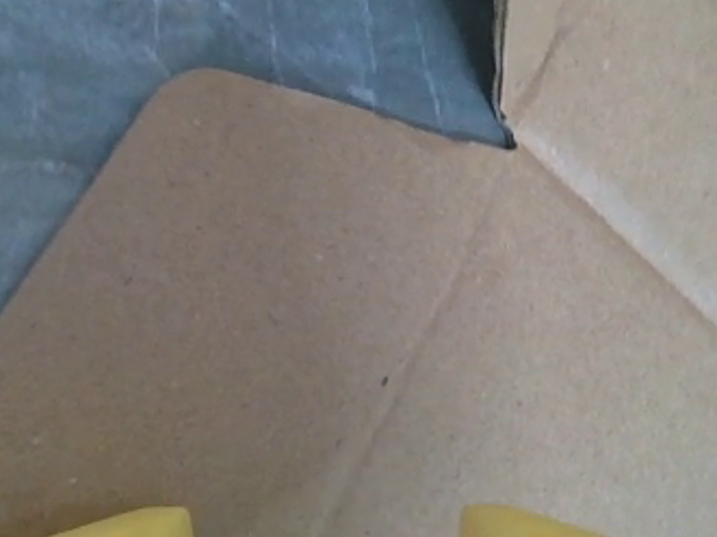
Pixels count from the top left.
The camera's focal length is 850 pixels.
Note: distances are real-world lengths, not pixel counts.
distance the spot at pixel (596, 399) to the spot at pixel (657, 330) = 17 mm.
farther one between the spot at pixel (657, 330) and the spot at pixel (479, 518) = The spot at pixel (657, 330).
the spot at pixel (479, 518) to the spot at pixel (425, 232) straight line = 44 mm.
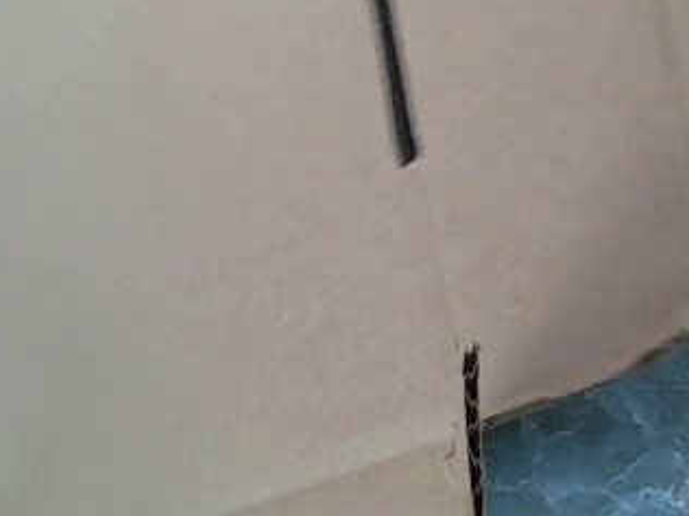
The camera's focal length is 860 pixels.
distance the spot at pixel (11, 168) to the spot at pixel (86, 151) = 50 mm.
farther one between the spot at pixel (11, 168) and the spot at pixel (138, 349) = The spot at pixel (11, 168).
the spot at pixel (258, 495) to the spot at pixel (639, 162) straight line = 129 mm.
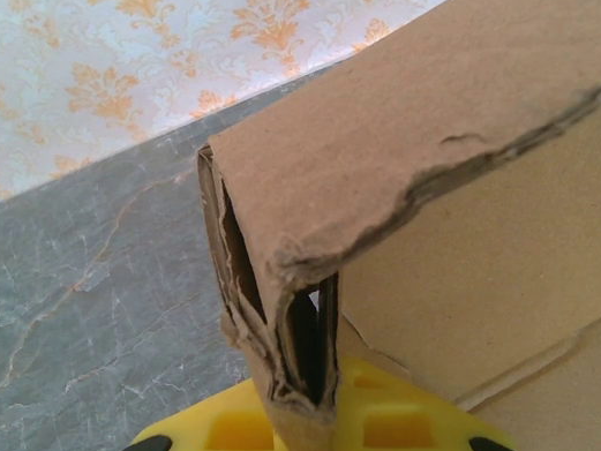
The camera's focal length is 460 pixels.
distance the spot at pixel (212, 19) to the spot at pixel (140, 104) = 93 mm.
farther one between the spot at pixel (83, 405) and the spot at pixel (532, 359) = The spot at pixel (83, 405).
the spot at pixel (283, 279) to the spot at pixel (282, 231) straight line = 8 mm.
